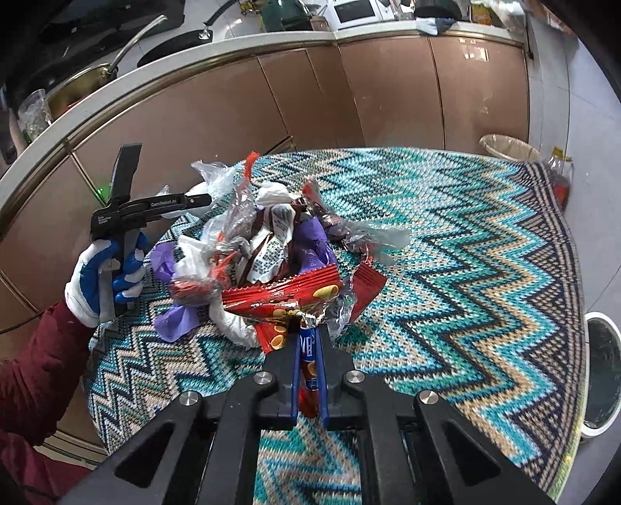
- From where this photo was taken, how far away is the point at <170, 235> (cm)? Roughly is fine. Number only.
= 37
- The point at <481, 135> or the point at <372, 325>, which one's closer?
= point at <372, 325>
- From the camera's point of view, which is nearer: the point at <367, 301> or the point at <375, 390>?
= point at <375, 390>
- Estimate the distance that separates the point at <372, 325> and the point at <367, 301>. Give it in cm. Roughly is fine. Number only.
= 3
